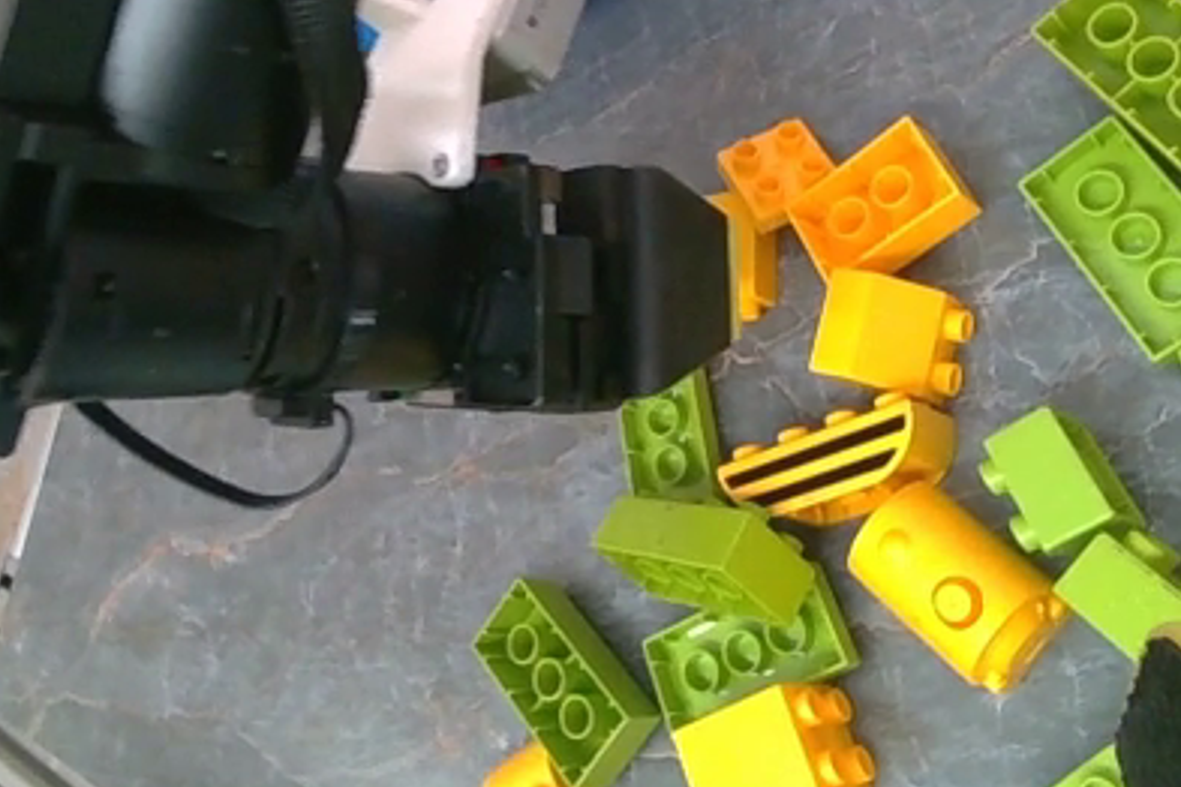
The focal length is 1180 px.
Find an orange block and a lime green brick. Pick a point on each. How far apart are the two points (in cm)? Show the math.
Orange block: at (897, 196), depth ≈ 36.0 cm
Lime green brick: at (701, 557), depth ≈ 32.8 cm
Offset across the image ≈ 12.1 cm
Depth offset = 36.0 - 32.8 = 3.2 cm
Distance = √(offset across the image² + depth offset²) = √(12.1² + 3.2²) = 12.5 cm
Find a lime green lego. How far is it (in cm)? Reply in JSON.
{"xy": [1158, 61], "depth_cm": 32.1}
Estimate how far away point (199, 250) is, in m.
0.244
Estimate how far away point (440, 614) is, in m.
0.450
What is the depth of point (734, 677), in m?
0.356
